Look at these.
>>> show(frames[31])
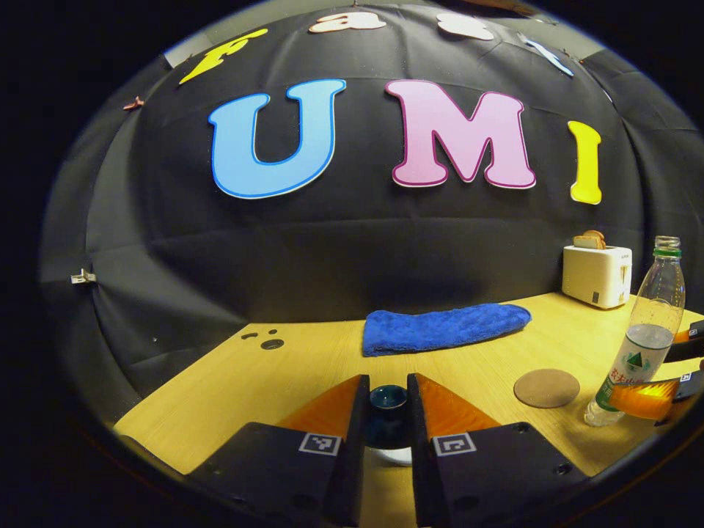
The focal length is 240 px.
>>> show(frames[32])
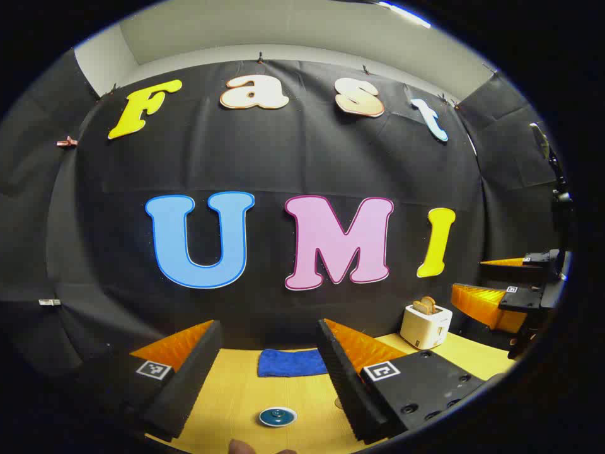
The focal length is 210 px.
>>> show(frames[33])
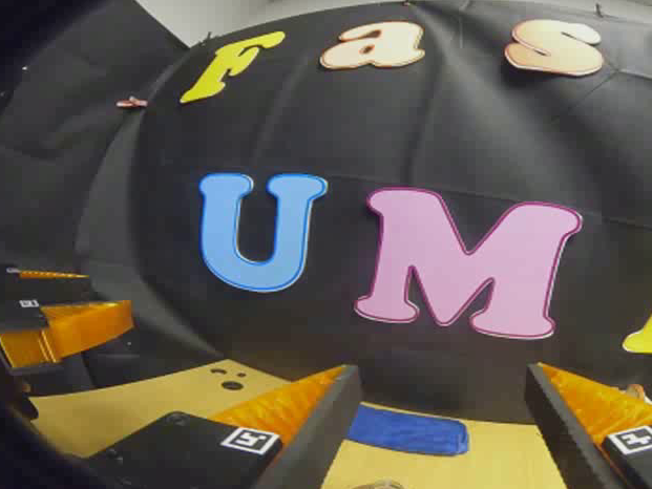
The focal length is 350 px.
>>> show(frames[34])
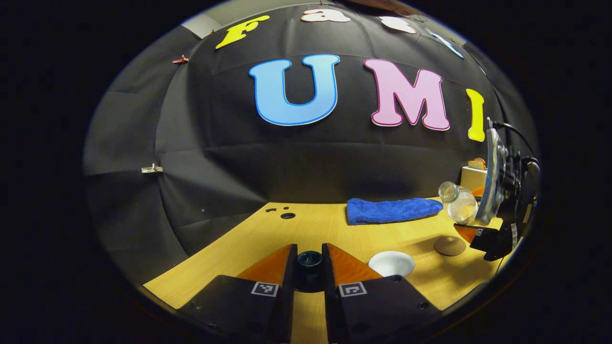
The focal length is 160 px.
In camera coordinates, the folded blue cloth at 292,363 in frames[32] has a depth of 0.53 m.
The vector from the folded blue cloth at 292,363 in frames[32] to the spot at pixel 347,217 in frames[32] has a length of 0.57 m.
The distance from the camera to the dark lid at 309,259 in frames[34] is 0.12 m.
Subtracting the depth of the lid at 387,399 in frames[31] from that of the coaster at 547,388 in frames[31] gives 0.05 m.
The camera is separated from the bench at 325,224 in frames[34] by 0.45 m.
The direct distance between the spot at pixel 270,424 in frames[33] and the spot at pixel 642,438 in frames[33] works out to 0.11 m.
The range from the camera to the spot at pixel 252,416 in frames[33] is 0.10 m.
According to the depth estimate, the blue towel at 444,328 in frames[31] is 0.42 m from the camera.
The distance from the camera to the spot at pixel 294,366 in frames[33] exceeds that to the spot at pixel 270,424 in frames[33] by 0.67 m.
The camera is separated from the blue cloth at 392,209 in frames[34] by 0.45 m.
